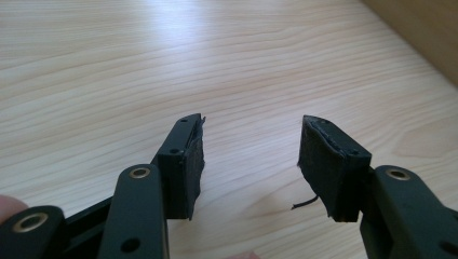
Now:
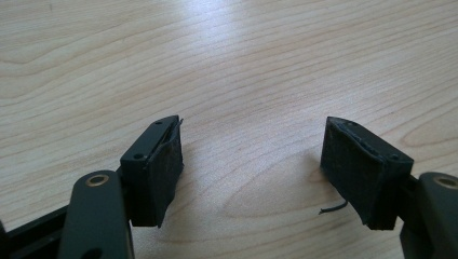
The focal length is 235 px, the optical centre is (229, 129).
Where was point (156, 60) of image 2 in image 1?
[109, 92]
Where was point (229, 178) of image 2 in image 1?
hidden
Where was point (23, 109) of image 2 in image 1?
out of view
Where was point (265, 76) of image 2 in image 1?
[213, 114]
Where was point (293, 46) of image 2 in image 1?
[241, 89]
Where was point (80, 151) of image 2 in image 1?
[15, 183]
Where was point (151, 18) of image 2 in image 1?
[109, 49]
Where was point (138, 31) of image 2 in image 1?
[94, 61]
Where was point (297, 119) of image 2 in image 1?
[238, 157]
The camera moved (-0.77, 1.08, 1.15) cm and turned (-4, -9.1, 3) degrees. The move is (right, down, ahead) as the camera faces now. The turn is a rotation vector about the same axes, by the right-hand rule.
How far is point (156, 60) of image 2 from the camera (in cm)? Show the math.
Match in image 1: (109, 92)
Lens distortion: small
With the camera's turn undone = (109, 92) rotated by (4, 9.1, -3) degrees = (150, 83)
Shift in y = 83 − 60 = 23 px
Pixels from centre = 83 − 129 = -46 px
Depth = (focal length × move down − pixels from centre × move ahead) ÷ shift = (235 × 1.08 − (-46) × 1.15) ÷ 23 = (253.8 − (-52.9)) ÷ 23 = 306.7 ÷ 23 = 13.3 cm
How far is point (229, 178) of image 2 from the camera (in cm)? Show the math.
Match in image 1: hidden, so can't triangulate
Depth by eye ≈ 10.5 cm
